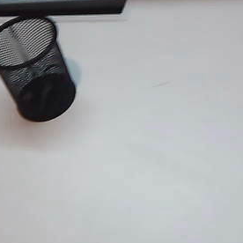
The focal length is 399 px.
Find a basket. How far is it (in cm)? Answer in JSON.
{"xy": [32, 66], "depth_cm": 44.4}
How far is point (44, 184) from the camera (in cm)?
45.7
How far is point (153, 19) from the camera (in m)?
0.57
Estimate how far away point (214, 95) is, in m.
0.47
